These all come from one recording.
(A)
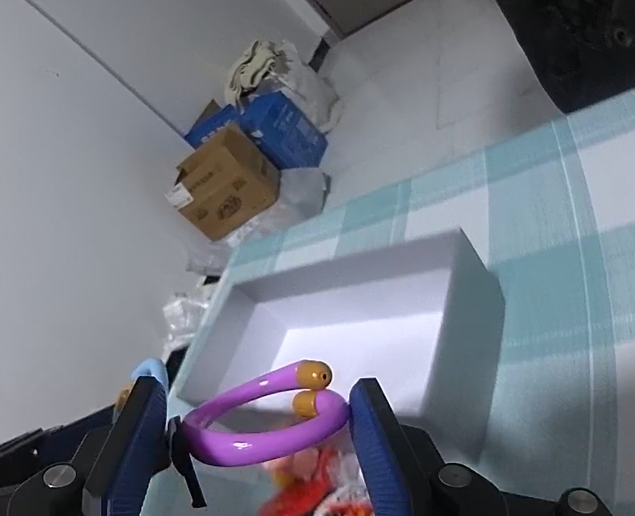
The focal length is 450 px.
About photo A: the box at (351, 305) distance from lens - 11.4 inches
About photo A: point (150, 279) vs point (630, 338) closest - Point (630, 338)
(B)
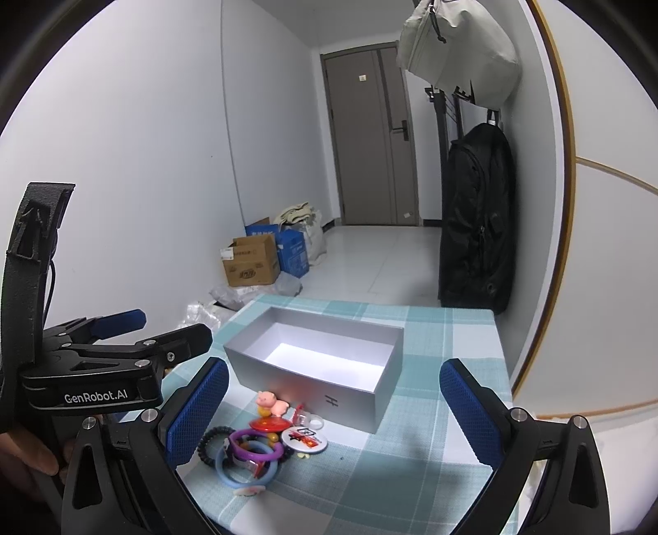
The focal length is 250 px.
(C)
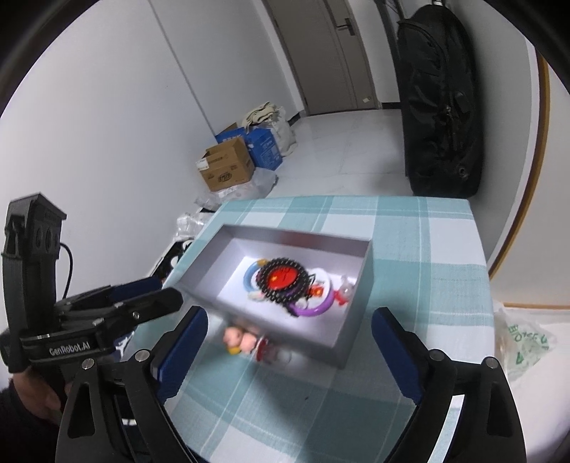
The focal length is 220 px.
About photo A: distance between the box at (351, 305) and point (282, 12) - 93.3 inches
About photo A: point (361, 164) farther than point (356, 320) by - 41.8 inches
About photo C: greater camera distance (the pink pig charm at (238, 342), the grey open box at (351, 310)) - The pink pig charm
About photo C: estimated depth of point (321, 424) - 5.3 inches
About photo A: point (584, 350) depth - 7.3 inches
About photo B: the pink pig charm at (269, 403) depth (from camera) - 9.3 inches
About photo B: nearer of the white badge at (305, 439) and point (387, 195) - The white badge at (305, 439)
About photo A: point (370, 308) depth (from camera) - 11.2 inches
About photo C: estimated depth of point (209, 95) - 44.2 inches
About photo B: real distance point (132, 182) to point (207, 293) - 27.2 inches
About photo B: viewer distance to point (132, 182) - 28.6 inches
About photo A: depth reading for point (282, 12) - 86.8 inches
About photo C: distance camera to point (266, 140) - 50.5 inches
